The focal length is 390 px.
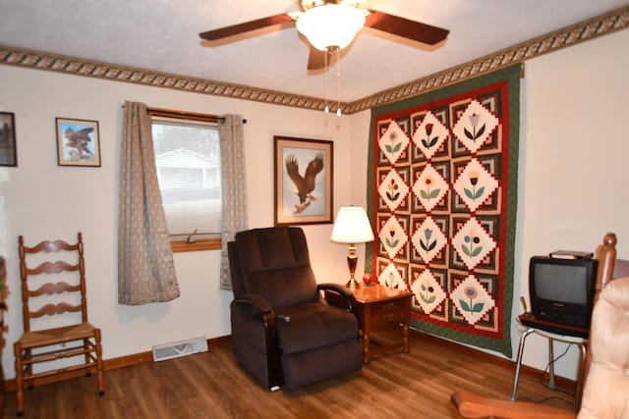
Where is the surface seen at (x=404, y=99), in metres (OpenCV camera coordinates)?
(0.88, -1.08, 3.82)

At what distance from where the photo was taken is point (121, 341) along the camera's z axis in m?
3.23

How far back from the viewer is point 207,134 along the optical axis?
3.67 m

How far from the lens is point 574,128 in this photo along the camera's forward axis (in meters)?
2.63

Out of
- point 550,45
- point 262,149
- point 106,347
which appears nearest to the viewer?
point 550,45

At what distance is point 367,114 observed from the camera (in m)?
4.33

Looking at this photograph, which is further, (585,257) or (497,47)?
(497,47)

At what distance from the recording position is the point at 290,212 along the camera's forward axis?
163 inches

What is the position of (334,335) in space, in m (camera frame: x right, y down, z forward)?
(0.15, 0.92, 2.85)

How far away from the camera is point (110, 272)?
10.5 feet

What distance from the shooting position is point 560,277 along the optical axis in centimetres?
230

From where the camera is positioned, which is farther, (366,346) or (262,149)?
(262,149)

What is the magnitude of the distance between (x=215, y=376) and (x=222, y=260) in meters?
1.04

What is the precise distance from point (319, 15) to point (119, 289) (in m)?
2.68

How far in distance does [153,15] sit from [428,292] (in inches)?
121

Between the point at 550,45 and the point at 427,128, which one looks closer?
the point at 550,45

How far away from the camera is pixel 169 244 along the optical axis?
3.31 metres

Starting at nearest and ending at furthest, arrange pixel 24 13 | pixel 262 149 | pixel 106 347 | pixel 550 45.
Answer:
1. pixel 24 13
2. pixel 550 45
3. pixel 106 347
4. pixel 262 149

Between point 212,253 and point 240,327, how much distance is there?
2.89 ft

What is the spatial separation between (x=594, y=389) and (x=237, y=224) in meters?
2.87

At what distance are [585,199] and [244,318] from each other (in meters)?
2.56

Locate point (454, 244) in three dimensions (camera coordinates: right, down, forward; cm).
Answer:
(121, 31, 338)

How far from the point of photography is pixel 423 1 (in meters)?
2.19
